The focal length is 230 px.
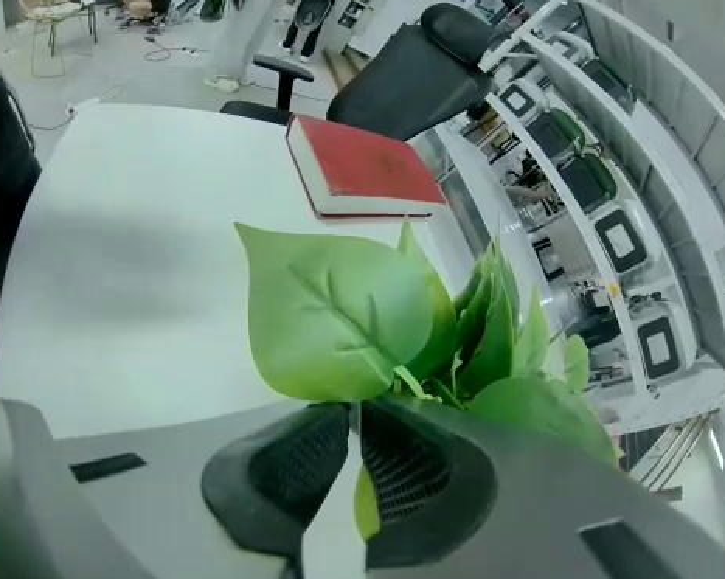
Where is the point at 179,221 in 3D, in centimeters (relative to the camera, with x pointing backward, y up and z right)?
(-20.7, 7.2, -19.8)

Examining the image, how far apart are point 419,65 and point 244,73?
188.9 centimetres

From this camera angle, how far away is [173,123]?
0.750 feet

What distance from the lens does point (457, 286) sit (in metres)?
1.613

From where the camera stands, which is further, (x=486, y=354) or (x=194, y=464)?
(x=194, y=464)

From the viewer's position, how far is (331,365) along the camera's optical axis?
9.5cm

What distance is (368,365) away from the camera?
9.8cm

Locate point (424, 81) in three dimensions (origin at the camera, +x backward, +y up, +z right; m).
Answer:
(-0.559, 0.637, 0.198)

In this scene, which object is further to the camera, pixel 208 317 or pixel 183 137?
pixel 183 137

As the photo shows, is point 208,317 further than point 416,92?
No

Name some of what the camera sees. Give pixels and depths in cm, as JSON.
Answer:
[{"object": "leaves", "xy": [351, 318], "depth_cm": 9.5}]

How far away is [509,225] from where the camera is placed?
4.336 feet

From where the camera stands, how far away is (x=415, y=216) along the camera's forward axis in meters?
0.444

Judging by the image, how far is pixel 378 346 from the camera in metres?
0.098

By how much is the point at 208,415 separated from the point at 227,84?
2202 millimetres

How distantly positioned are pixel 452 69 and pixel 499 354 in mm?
798

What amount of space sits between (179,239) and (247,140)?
19.5 centimetres

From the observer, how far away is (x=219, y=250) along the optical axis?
22.4 centimetres
